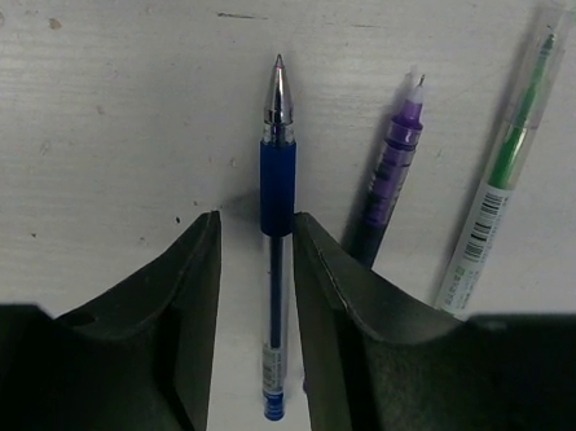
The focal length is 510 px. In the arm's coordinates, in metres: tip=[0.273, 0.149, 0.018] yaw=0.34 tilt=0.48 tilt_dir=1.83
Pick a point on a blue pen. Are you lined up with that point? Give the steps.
Blue pen: at (280, 140)
Where the gripper would land: (254, 195)
Gap right in the image ~ 0.007 m
Gap up in the image ~ 0.018 m
Image right, in the arm's axes = (cos(yaw), sin(yaw)) = (cos(0.34), sin(0.34)) = (0.943, 0.333)
Image up, in the arm's axes = (-sin(yaw), cos(yaw)) = (-0.333, 0.943)
Move = gap right * image right + gap up * image up = 0.007 * (0.943, 0.333) + 0.018 * (-0.333, 0.943) = (0.001, 0.019) m
Goal = tip + move = (0.273, 0.149) + (0.001, 0.019) = (0.274, 0.168) m
Length of the move = sqrt(0.001**2 + 0.019**2) = 0.019 m
Lined up (within 0.02 m)? 0.019 < 0.02, so yes
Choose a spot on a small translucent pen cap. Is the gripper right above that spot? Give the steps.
Small translucent pen cap: at (553, 20)
Where the gripper would land: (254, 195)
Gap right in the image ~ 0.083 m
Gap up in the image ~ 0.050 m
Image right, in the arm's axes = (cos(yaw), sin(yaw)) = (cos(0.34), sin(0.34)) = (0.943, 0.333)
Image up, in the arm's axes = (-sin(yaw), cos(yaw)) = (-0.333, 0.943)
Move = gap right * image right + gap up * image up = 0.083 * (0.943, 0.333) + 0.050 * (-0.333, 0.943) = (0.062, 0.075) m
Goal = tip + move = (0.273, 0.149) + (0.062, 0.075) = (0.335, 0.224) m
Length of the move = sqrt(0.062**2 + 0.075**2) = 0.097 m
Lined up (within 0.02 m)? 0.097 >= 0.02, so no
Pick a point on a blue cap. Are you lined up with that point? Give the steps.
Blue cap: at (273, 401)
Where the gripper would land: (254, 195)
Gap right in the image ~ 0.007 m
Gap up in the image ~ -0.088 m
Image right, in the arm's axes = (cos(yaw), sin(yaw)) = (cos(0.34), sin(0.34)) = (0.943, 0.333)
Image up, in the arm's axes = (-sin(yaw), cos(yaw)) = (-0.333, 0.943)
Move = gap right * image right + gap up * image up = 0.007 * (0.943, 0.333) + (-0.088) * (-0.333, 0.943) = (0.036, -0.081) m
Goal = tip + move = (0.273, 0.149) + (0.036, -0.081) = (0.309, 0.068) m
Length of the move = sqrt(0.036**2 + (-0.081)**2) = 0.089 m
Lined up (within 0.02 m)? 0.089 >= 0.02, so no
